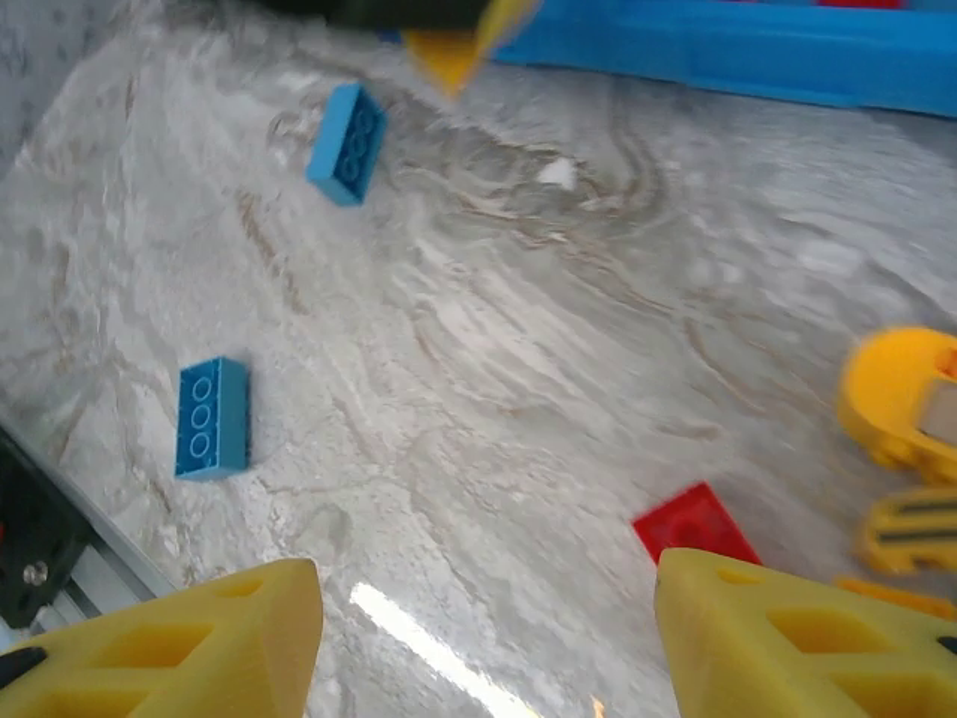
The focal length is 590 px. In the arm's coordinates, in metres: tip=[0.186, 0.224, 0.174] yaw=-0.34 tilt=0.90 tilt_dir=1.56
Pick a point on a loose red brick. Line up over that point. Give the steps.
Loose red brick: pixel (696, 524)
Where the gripper would land: (641, 587)
Gap right in the picture ~ 0.026 m
Gap up in the picture ~ 0.021 m
Picture right, in the arm's axes = (cos(yaw), sin(yaw)) = (cos(-0.34), sin(-0.34)) = (0.943, -0.333)
Picture up, in the arm's axes = (-sin(yaw), cos(yaw)) = (0.333, 0.943)
Move = gap right * picture right + gap up * picture up = 0.026 * (0.943, -0.333) + 0.021 * (0.333, 0.943) = (0.032, 0.011) m
New position = tip + move = (0.186, 0.224) + (0.032, 0.011) = (0.218, 0.235) m
Length of the move = sqrt(0.032**2 + 0.011**2) = 0.034 m
Lined up before the move (within 0.02 m)? 0.034 >= 0.02, so no
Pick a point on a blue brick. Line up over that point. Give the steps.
Blue brick: pixel (211, 418)
Where the gripper would land: (641, 587)
Gap right in the picture ~ -0.215 m
Gap up in the picture ~ 0.091 m
Picture right, in the arm's axes = (cos(yaw), sin(yaw)) = (cos(-0.34), sin(-0.34)) = (0.943, -0.333)
Picture up, in the arm's axes = (-sin(yaw), cos(yaw)) = (0.333, 0.943)
Move = gap right * picture right + gap up * picture up = -0.215 * (0.943, -0.333) + 0.091 * (0.333, 0.943) = (-0.172, 0.157) m
New position = tip + move = (0.186, 0.224) + (-0.172, 0.157) = (0.014, 0.381) m
Length of the move = sqrt((-0.172)**2 + 0.157**2) = 0.233 m
Lined up before the move (within 0.02 m)? 0.233 >= 0.02, so no
